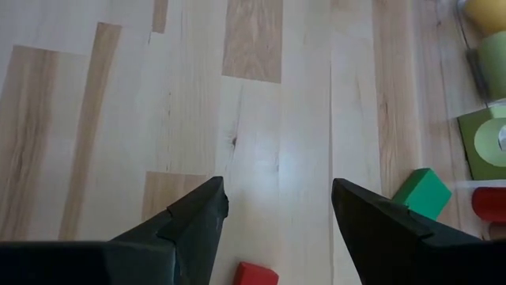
- In gripper-forward terms, how far away is the green block at (x=424, y=194) from the tips?
- 0.075 m
- What two moves in the plane at right angles to the fingers would put the TCP in line with the green block at (x=424, y=194)?
- right: 0.117 m; down: 0.050 m
